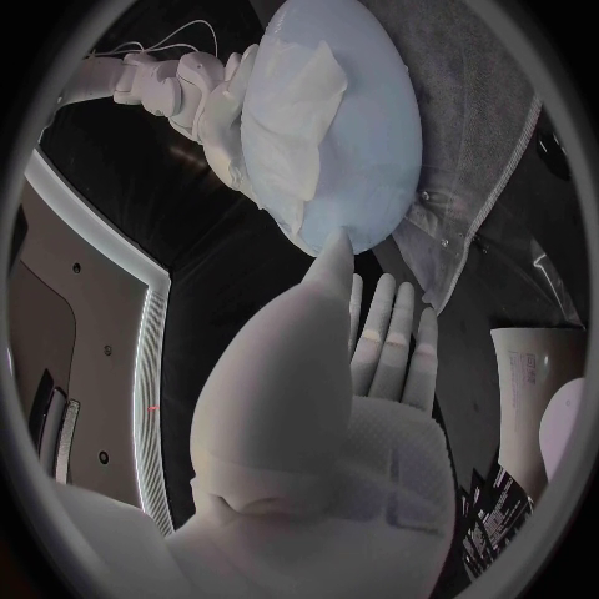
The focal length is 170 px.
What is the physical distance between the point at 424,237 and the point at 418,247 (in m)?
0.021

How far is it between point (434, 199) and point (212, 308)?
3.600 ft

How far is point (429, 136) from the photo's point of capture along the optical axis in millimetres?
90

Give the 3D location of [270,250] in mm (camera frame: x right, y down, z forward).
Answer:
(-174, -213, 891)

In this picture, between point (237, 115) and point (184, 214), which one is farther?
point (184, 214)

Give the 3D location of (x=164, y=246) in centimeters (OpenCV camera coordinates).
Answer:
(-119.0, -36.6, 114.9)

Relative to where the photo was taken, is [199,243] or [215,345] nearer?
[215,345]

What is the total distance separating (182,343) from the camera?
1030 millimetres

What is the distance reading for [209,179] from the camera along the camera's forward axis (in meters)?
0.970

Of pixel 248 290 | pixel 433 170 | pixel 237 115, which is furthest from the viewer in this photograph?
pixel 248 290

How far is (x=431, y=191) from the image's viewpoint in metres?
0.119

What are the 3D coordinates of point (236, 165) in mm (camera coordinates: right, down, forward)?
(-84, -138, 182)

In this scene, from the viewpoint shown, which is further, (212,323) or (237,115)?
(212,323)

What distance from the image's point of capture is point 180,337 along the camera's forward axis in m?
1.062

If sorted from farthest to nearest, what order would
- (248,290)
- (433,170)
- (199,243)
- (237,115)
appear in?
(199,243) > (248,290) > (237,115) > (433,170)

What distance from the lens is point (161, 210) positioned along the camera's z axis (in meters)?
0.921

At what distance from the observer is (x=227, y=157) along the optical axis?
17.7 cm

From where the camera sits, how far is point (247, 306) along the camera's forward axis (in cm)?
85.6

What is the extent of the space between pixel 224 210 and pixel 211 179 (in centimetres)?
24.0

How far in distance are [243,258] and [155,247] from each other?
0.938 meters

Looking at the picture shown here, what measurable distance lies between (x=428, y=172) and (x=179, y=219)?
4.864 feet

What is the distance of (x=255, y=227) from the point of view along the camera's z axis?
99.7cm

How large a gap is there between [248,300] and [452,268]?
852 mm
